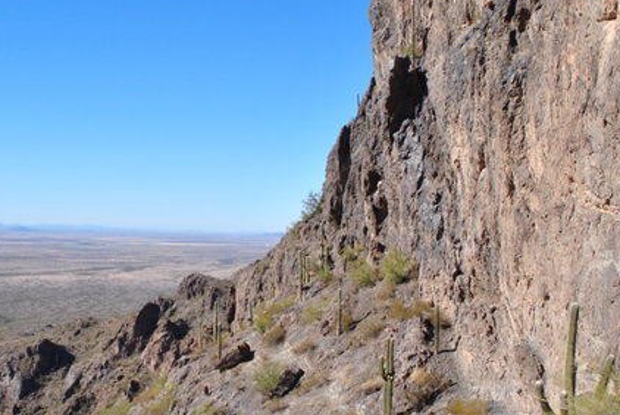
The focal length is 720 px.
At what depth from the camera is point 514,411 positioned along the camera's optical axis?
1565cm

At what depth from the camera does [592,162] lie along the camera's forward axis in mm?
12930

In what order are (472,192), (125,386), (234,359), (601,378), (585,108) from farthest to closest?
(125,386) > (234,359) > (472,192) > (585,108) > (601,378)

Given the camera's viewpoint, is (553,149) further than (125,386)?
No

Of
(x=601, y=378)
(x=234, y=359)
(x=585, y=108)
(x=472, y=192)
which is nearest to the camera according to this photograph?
(x=601, y=378)

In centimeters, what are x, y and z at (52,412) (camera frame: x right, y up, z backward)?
(-1444, -1152, -3840)

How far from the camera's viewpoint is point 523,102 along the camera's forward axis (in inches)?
618

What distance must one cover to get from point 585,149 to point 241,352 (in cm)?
1652

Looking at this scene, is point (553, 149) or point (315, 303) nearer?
point (553, 149)

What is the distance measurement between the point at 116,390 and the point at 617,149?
31378 millimetres

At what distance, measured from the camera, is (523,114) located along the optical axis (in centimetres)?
1566

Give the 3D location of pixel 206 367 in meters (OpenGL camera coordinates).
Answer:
(-4.16, -6.39, -28.19)

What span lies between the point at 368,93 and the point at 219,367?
13.2 meters

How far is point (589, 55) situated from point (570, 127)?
1.31 m

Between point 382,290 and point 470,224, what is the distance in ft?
20.7

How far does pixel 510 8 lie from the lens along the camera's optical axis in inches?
660

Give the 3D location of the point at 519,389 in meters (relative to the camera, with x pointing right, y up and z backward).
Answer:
(4.31, -3.81, -15.56)

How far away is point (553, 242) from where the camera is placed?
566 inches

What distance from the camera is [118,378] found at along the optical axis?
38.6m

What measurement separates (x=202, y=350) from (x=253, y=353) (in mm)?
6813

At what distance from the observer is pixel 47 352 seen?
4373 cm

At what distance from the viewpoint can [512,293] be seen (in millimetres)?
16461

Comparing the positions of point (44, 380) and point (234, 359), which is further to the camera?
point (44, 380)
